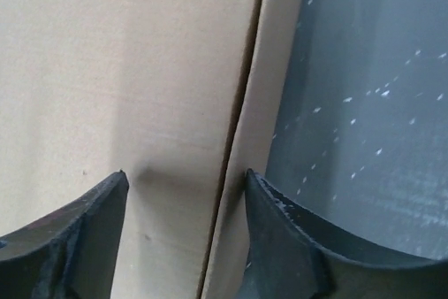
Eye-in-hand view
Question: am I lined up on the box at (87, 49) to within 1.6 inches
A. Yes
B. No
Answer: B

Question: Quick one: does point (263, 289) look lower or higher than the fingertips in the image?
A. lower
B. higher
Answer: A

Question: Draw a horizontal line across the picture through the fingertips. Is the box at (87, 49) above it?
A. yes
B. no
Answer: A

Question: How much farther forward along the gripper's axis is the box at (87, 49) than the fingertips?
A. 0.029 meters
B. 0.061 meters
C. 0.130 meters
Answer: B

